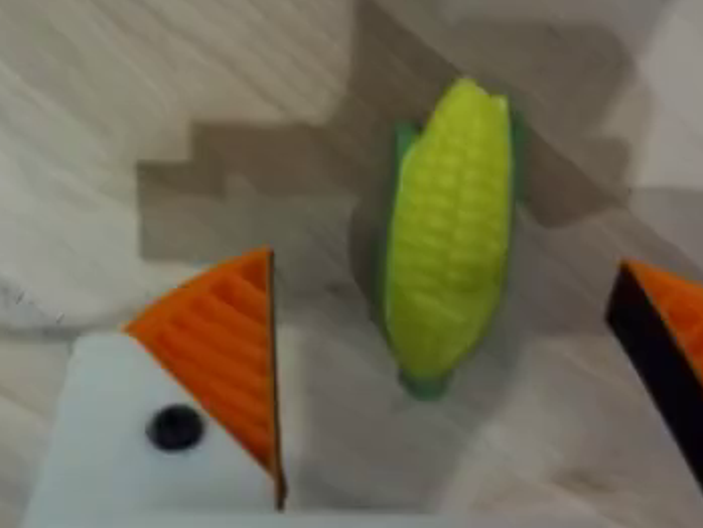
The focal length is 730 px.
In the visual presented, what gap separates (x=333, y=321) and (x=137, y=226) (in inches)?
2.79

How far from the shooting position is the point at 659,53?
0.684 feet

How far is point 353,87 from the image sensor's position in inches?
8.11

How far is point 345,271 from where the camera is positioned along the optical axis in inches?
9.24

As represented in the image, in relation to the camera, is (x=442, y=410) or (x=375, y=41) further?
(x=442, y=410)

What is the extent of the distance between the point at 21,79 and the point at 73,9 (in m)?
0.03

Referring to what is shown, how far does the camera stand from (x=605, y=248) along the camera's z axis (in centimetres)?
23.7

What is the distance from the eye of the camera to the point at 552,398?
0.871ft

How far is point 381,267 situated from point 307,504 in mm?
118

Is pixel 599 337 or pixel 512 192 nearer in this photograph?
pixel 512 192

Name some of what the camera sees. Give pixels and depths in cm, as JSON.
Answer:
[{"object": "vegetable", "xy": [448, 232], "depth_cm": 20.0}]

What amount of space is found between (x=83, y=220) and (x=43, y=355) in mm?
56

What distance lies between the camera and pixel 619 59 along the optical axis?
20.8cm

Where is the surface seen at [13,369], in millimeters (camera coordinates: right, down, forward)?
(-118, 37, 245)

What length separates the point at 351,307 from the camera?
24.2 cm

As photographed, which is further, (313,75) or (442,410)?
(442,410)

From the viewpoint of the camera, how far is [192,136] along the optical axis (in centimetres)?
20.9

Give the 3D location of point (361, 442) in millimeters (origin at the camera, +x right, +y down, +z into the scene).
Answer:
(3, 65, 271)
